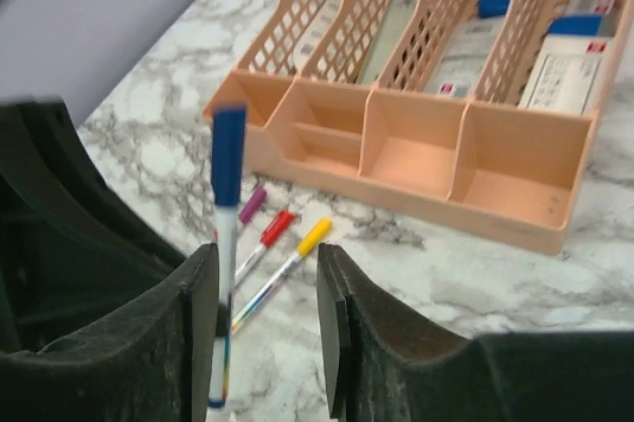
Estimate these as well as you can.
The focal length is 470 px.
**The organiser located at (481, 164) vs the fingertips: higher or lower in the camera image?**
Higher.

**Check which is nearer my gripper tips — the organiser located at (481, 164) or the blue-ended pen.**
The blue-ended pen.

